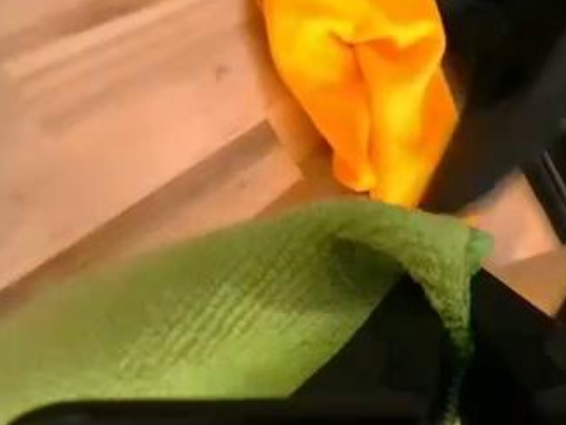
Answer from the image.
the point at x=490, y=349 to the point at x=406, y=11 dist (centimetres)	38.4
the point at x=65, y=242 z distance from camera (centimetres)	29.1
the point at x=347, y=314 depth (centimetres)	10.8
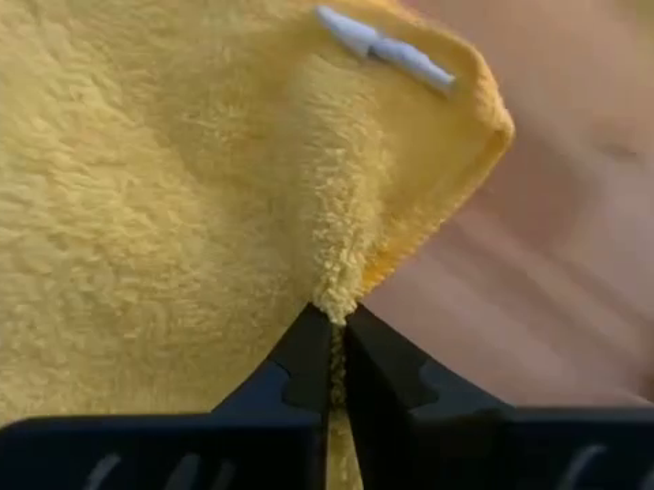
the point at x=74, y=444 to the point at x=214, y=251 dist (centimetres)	9.7
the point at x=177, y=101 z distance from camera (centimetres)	13.0
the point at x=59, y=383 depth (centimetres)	12.2
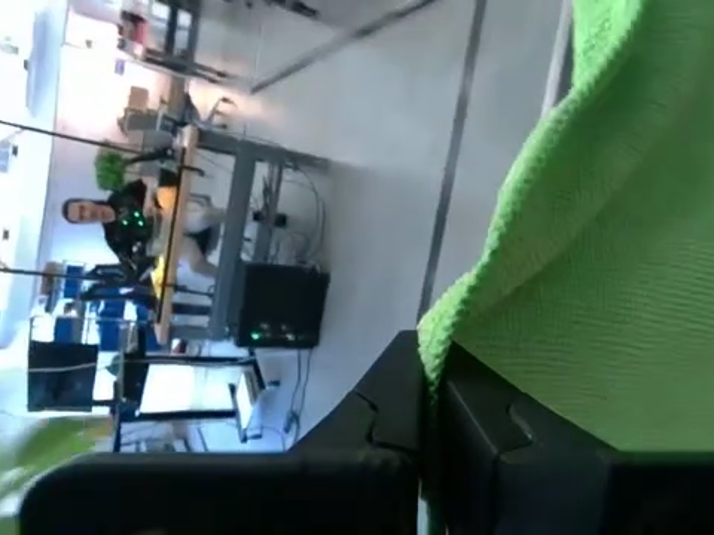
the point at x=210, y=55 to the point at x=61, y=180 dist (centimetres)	168.8
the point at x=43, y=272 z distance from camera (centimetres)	342.4
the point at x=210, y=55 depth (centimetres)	429.3
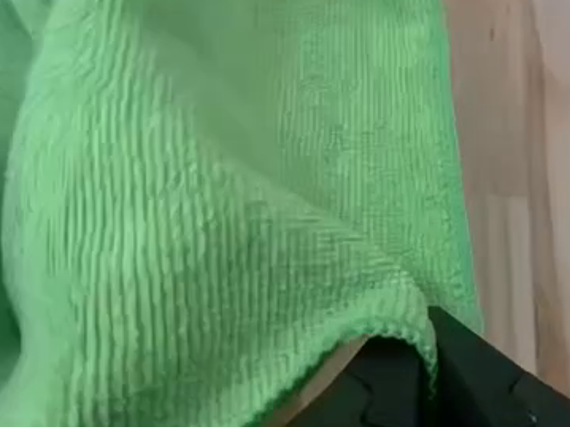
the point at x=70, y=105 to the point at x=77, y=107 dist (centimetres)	0.2
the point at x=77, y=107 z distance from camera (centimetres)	12.6
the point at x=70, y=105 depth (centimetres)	12.7
